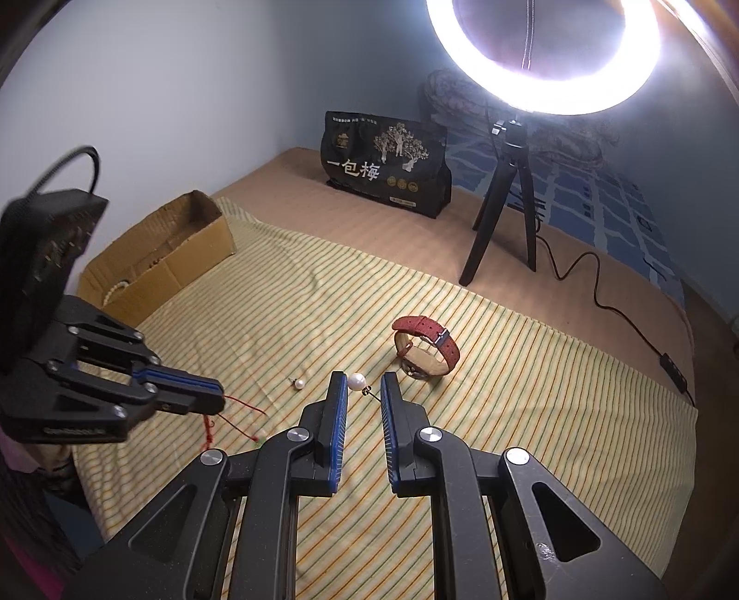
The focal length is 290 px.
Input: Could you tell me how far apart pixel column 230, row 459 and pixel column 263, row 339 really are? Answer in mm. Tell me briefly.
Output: Pixel column 263, row 339 lies at a distance from pixel column 230, row 459 of about 219 millimeters.
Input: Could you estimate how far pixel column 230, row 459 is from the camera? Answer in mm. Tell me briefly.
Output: Looking through the camera, pixel column 230, row 459 is about 68 millimeters away.
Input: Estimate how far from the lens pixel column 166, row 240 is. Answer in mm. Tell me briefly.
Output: The camera sees pixel column 166, row 240 at a depth of 404 millimeters.
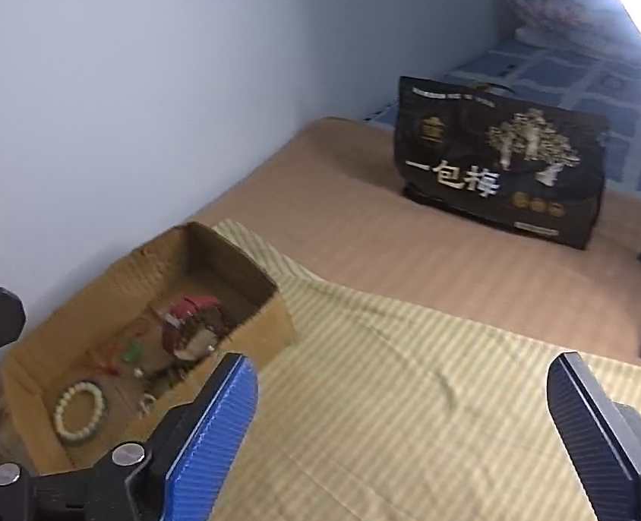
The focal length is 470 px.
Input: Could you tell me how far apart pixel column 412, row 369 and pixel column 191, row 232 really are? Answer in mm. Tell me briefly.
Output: Pixel column 191, row 232 lies at a distance from pixel column 412, row 369 of about 262 millimeters.
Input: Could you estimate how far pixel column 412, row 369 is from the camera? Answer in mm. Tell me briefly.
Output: Looking through the camera, pixel column 412, row 369 is about 369 millimeters away.
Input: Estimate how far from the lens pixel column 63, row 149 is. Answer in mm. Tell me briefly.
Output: The camera sees pixel column 63, row 149 at a depth of 455 millimeters.
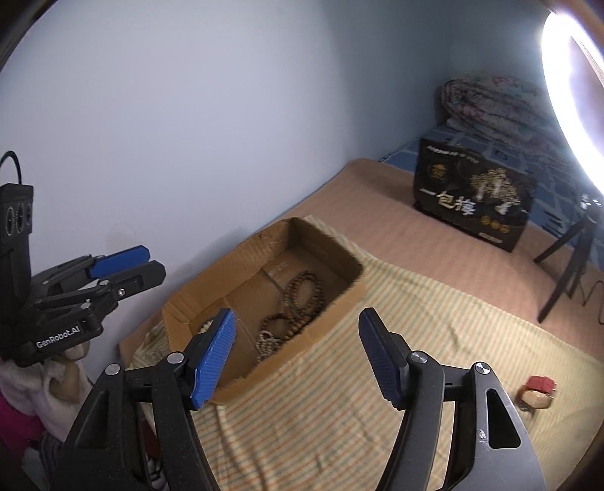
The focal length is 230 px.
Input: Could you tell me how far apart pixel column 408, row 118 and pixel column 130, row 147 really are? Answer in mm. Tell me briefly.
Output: Pixel column 130, row 147 lies at a distance from pixel column 408, row 118 of about 835 millimeters.
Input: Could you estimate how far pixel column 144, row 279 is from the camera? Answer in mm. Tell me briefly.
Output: Looking through the camera, pixel column 144, row 279 is about 130 millimeters away.
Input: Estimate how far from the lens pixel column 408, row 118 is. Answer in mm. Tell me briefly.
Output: The camera sees pixel column 408, row 118 at a depth of 669 millimeters.
